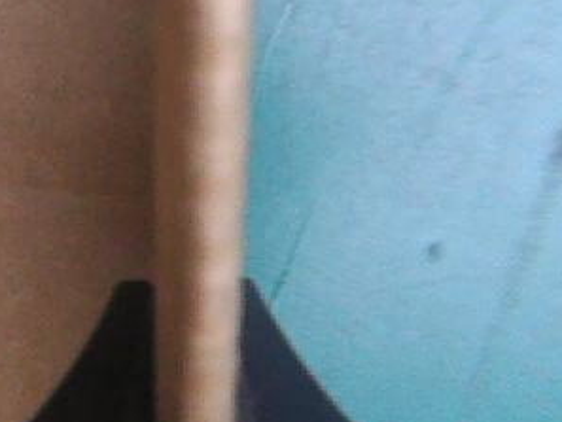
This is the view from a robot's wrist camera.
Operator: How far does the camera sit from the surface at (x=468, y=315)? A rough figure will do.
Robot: 9 inches
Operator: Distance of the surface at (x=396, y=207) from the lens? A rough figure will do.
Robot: 9 inches
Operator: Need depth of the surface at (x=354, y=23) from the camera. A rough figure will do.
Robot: 8 inches
